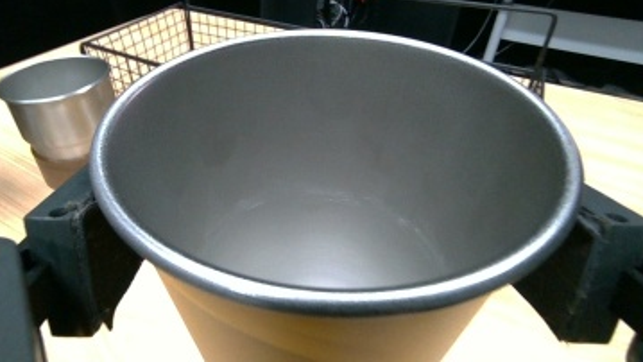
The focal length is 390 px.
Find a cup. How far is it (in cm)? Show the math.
Location: (60, 117)
Edges: (24, 135), (112, 86)
Size in the image = √((112 - 24)² + (135 - 86)²) = 101 px
Actual size ≈ 6.9 cm
Depth = focal length · actual size / size in the image = 390 · 6.9 / 101 = 26.6 cm
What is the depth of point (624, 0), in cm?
151.6
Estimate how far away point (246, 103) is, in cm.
10.9
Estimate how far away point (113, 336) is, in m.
0.212
